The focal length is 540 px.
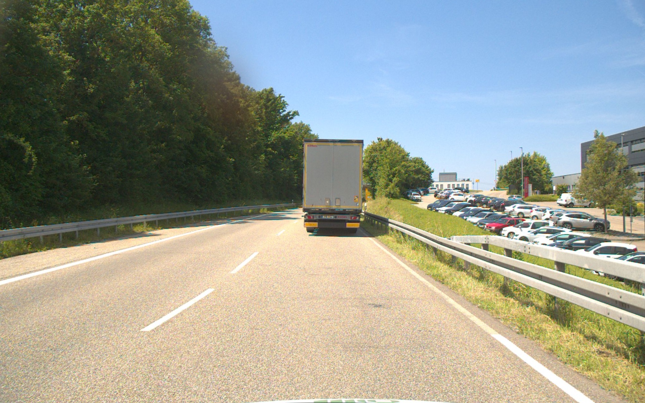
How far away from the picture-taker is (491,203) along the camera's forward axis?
7489 cm

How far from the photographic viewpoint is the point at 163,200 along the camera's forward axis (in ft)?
132

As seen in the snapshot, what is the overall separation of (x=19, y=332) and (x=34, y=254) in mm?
11580

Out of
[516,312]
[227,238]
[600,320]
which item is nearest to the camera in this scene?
[600,320]

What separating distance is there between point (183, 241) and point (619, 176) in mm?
40156

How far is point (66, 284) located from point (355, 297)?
17.1 feet

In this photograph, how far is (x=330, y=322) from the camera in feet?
22.5

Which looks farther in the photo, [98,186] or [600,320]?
[98,186]

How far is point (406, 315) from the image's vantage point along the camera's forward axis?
288 inches

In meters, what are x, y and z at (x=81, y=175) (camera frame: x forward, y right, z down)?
(28.41, -12.90, -1.12)

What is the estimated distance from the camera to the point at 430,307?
7.93 metres

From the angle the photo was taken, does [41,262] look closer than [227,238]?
Yes

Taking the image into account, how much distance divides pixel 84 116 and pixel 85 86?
69.5 inches

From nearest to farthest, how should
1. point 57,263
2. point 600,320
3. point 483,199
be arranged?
point 600,320 < point 57,263 < point 483,199

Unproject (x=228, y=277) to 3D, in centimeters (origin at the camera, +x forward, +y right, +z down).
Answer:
(1067, -195, 148)

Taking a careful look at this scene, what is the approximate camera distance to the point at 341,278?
10702 mm

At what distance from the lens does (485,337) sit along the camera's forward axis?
6.27m

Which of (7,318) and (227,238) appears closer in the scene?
(7,318)

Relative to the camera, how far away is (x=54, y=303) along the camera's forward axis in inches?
309

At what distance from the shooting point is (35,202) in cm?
2344

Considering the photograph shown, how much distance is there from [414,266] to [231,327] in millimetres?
7231

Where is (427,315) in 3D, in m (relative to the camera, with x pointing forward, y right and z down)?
(7.33, 1.34, 1.52)

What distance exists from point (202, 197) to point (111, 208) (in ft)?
64.0
